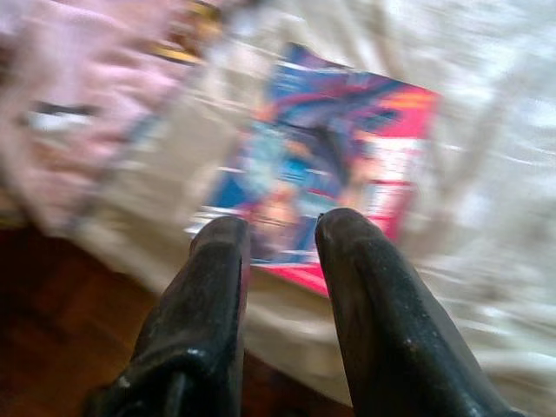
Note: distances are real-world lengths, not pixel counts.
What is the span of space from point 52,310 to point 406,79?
884 millimetres

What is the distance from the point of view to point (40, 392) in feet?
2.600

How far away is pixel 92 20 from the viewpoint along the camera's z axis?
31.4cm

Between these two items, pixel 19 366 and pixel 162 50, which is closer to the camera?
pixel 162 50

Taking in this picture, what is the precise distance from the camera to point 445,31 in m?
0.348

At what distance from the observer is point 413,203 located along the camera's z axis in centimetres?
28.8

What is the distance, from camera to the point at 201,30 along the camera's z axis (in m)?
0.330

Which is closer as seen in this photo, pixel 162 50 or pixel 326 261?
pixel 326 261

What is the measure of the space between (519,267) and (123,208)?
33.6 centimetres

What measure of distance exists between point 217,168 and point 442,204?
19.2 cm

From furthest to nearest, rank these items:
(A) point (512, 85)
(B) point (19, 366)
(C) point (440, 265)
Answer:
(B) point (19, 366) > (A) point (512, 85) > (C) point (440, 265)

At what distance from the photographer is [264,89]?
1.050 feet

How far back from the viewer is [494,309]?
270 millimetres

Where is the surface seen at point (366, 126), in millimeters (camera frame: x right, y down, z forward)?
(81, -69, 307)

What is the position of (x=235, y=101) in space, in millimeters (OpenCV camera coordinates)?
(-36, -94, 317)

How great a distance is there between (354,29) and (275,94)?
0.113 metres

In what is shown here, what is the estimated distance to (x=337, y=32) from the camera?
344 millimetres

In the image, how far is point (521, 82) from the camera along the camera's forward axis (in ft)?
1.079

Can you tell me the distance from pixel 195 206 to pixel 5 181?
6.94 inches

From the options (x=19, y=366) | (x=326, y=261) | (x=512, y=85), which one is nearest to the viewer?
(x=326, y=261)

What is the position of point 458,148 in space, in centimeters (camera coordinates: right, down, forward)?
(16.3, -4.9, 30.7)

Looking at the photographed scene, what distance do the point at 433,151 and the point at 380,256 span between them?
10.64 inches
